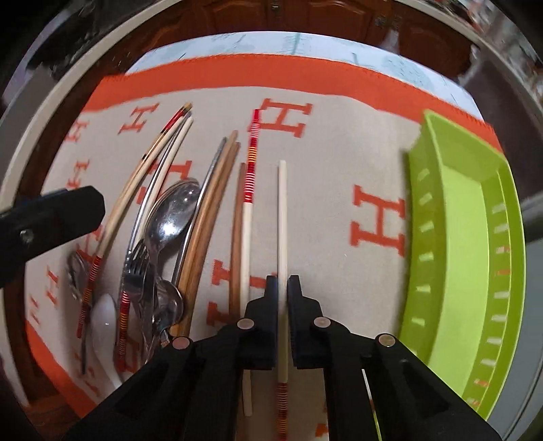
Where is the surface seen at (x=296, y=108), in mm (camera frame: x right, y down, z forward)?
(13, -102, 149)

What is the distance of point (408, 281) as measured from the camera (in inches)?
4.47

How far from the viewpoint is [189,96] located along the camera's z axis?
162mm

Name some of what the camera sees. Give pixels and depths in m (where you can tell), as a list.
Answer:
- cream chopstick (282, 210): 0.127 m
- lime green tray (468, 237)

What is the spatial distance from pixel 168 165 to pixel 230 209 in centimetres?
6.7

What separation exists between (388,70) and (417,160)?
172 mm

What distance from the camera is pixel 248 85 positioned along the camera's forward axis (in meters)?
0.161

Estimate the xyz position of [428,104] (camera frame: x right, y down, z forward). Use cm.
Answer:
(16.7, -14.5, 15.7)

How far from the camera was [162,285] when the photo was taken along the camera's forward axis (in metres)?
0.107

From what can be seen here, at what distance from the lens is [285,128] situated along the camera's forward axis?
0.471 feet

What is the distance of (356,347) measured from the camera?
0.069 m

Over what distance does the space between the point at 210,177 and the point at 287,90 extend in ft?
0.359

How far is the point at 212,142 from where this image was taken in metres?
0.140

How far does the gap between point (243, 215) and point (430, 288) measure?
4.68 inches

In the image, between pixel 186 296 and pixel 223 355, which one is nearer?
pixel 223 355

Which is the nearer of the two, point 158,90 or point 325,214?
point 325,214

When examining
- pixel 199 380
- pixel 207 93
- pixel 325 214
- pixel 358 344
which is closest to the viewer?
pixel 199 380

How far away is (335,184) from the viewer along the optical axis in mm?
131
